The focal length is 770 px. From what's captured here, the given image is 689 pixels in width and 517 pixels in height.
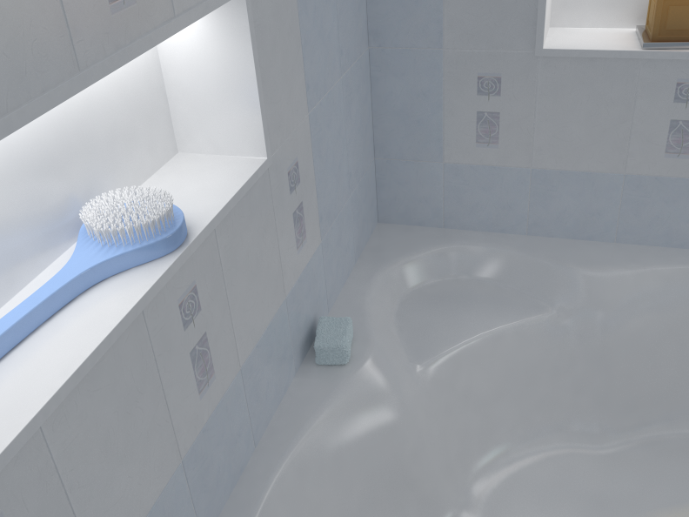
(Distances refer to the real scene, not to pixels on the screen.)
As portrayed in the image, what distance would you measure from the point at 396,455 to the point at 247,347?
0.52 metres

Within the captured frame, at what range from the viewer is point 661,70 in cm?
197

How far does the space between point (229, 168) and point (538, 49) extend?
963 millimetres

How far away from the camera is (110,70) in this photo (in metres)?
1.02

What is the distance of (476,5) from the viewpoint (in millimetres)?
2020

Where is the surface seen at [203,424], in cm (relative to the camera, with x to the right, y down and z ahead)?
(-25, 30, 138)

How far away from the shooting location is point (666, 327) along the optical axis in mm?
2124

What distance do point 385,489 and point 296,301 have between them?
0.50 metres

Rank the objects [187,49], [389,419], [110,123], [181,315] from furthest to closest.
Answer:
[389,419]
[187,49]
[110,123]
[181,315]

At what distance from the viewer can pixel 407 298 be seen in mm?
2232

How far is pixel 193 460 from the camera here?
1358 mm

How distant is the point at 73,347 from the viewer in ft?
3.42

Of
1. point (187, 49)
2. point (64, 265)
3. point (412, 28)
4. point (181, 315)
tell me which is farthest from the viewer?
point (412, 28)

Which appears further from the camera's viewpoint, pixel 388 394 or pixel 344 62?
pixel 344 62

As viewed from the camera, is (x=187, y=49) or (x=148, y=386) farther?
(x=187, y=49)

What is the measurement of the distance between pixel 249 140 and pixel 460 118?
85 cm

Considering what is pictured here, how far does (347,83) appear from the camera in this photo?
201 cm

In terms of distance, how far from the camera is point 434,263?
2.29 meters

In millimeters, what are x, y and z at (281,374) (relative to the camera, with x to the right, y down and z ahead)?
(-143, 263, 1741)

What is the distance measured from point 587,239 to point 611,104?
41cm

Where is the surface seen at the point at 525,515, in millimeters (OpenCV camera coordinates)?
(465, 659, 1949)

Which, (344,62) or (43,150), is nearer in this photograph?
(43,150)

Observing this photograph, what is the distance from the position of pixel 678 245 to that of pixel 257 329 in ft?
4.26
